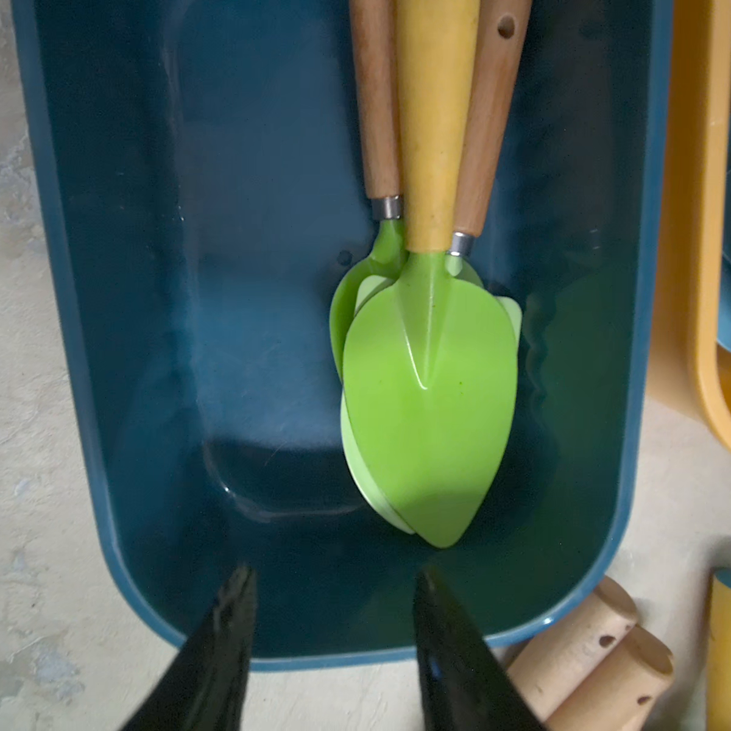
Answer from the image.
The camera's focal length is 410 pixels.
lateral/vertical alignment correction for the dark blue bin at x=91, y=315 Left 7.0 cm; up 4.6 cm.
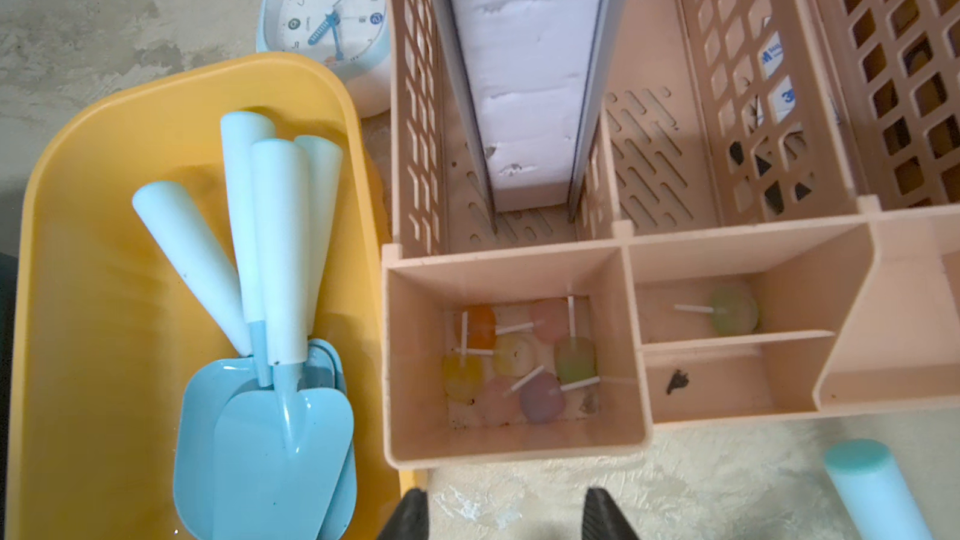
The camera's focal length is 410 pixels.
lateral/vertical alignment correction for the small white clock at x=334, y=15 Left 10.5 cm; up 11.7 cm.
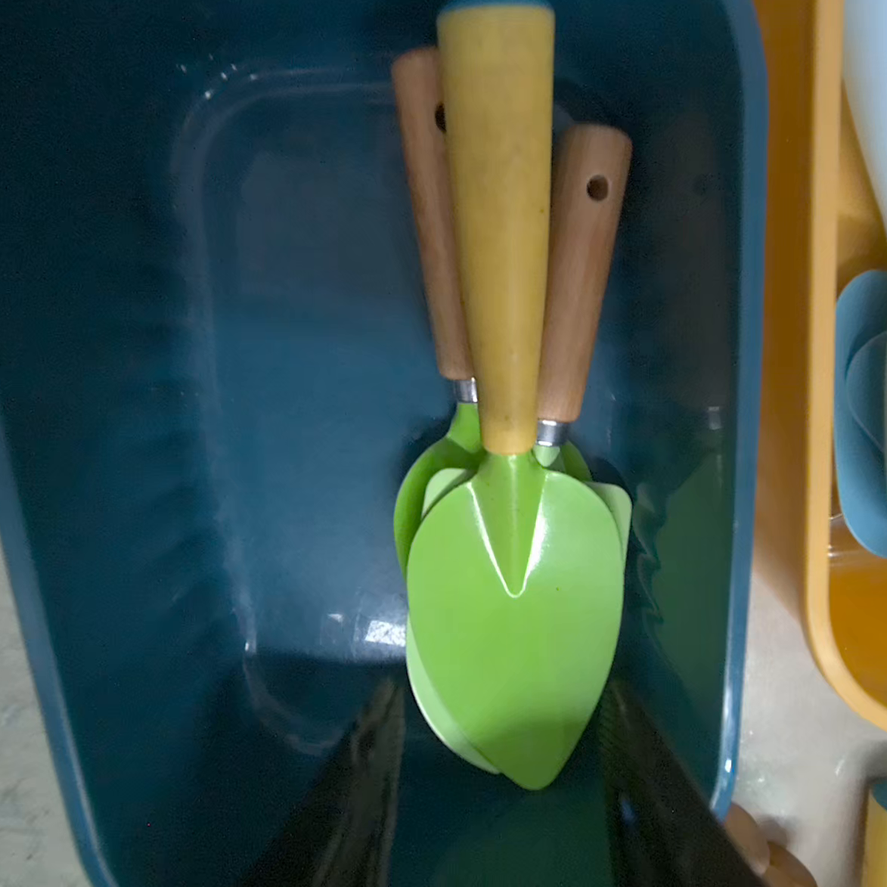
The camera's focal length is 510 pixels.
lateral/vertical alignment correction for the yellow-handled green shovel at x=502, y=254 Left 0.3 cm; up 6.7 cm.
